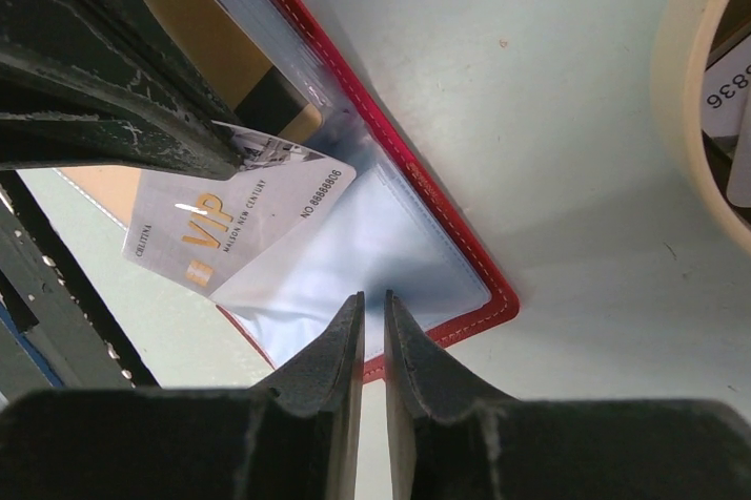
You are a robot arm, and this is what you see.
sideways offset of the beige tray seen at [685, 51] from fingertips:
Right: 4.9 centimetres
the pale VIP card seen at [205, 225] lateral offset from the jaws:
Left: 5.4 centimetres
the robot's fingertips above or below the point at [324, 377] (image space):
Above
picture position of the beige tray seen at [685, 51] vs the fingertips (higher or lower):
Higher
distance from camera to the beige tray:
6.9 centimetres
